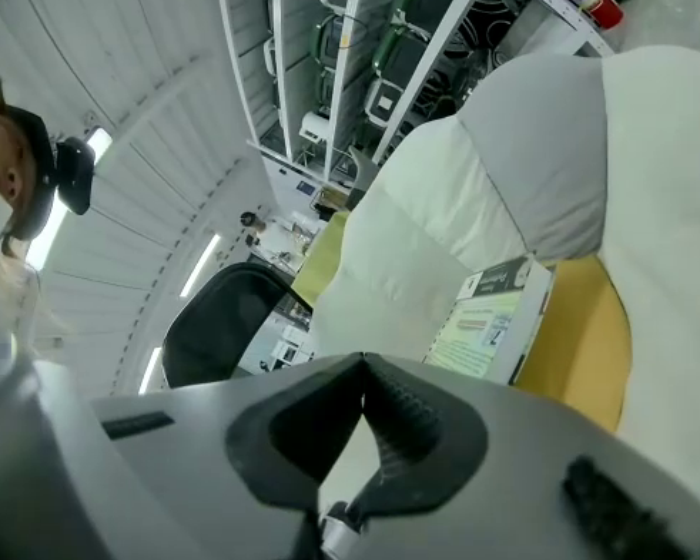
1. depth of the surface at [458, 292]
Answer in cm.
approx. 41.9 cm
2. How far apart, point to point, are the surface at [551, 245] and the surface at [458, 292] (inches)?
approx. 7.9 in
